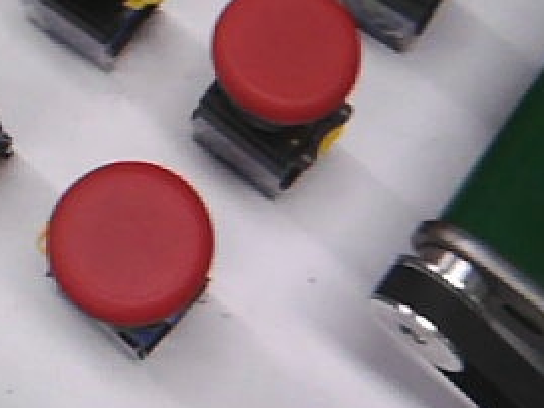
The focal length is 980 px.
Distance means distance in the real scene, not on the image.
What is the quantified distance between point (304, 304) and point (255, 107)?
0.276ft

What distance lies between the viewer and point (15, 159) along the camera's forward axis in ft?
0.999

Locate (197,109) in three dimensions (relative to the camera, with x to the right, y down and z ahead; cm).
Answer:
(-2.2, -2.7, 28.4)

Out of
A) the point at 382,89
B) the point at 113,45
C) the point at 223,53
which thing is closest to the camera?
the point at 223,53

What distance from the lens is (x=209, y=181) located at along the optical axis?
1.014 feet

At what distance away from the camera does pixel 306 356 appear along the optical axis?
0.978 ft

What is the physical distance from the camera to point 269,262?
30.5 centimetres

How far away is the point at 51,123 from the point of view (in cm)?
30.9

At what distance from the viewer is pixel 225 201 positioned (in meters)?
0.308

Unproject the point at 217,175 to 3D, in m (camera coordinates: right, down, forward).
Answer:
(-0.017, -0.009, 0.310)

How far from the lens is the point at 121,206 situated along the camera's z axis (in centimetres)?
22.8

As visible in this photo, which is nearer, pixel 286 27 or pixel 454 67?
pixel 286 27

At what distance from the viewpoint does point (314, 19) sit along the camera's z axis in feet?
0.805

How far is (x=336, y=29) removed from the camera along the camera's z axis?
0.245 m

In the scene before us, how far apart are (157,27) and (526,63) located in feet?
0.410

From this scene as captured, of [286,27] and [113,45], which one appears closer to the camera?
[286,27]

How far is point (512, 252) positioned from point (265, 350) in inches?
3.52

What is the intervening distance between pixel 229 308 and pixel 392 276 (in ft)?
0.236

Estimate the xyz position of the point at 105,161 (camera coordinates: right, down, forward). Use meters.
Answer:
(-0.052, -0.013, 0.307)

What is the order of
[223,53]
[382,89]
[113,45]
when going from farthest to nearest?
[382,89] → [113,45] → [223,53]

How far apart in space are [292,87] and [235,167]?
0.071m

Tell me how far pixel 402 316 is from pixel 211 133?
89 millimetres
